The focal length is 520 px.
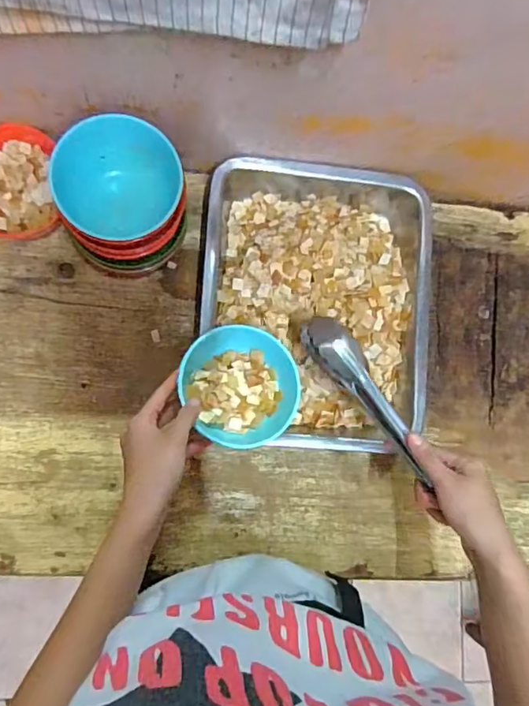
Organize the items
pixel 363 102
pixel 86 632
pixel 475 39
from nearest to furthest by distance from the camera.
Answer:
1. pixel 86 632
2. pixel 475 39
3. pixel 363 102

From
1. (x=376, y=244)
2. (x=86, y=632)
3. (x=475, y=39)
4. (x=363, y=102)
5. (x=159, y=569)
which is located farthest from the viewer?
(x=376, y=244)

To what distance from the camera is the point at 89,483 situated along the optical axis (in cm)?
52.2

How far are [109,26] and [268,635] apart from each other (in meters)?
0.42

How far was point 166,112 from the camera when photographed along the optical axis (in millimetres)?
492

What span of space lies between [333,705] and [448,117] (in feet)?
1.58

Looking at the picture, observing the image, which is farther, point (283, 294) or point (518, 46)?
point (283, 294)

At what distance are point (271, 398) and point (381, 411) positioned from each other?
10.7cm

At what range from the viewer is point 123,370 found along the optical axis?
548 millimetres

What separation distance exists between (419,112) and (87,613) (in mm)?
497

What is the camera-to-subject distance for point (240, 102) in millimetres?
477

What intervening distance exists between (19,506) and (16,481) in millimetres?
25

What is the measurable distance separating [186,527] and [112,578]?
17.2 centimetres

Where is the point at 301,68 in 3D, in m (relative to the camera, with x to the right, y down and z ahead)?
(0.029, -0.226, 0.431)

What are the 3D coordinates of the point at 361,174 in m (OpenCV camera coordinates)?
(0.105, -0.193, 0.586)

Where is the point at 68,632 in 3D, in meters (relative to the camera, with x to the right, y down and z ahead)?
(-0.139, 0.199, 0.349)

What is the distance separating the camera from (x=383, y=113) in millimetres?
484

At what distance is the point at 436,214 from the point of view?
2.099ft

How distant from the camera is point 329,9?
351mm

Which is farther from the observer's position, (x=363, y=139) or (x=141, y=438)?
(x=363, y=139)

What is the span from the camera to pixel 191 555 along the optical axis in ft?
1.74

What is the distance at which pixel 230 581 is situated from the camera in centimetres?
42.0

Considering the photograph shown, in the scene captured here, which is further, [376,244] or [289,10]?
[376,244]
